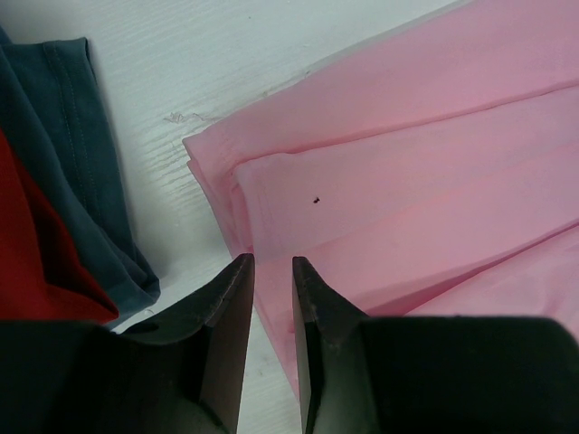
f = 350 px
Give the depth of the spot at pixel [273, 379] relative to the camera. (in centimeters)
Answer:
That's 24.0 centimetres.
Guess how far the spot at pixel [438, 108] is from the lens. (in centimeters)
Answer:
Maybe 20.4 centimetres.
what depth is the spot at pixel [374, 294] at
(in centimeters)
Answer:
Around 22.7 centimetres.
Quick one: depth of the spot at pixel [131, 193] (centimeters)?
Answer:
About 20.4 centimetres from the camera.
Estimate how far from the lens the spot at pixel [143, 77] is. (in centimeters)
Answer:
Close to 19.0 centimetres.
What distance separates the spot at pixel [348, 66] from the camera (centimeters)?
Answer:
Roughly 19.6 centimetres from the viewpoint.
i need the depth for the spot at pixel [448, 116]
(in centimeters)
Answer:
I'd say 20.6 centimetres.
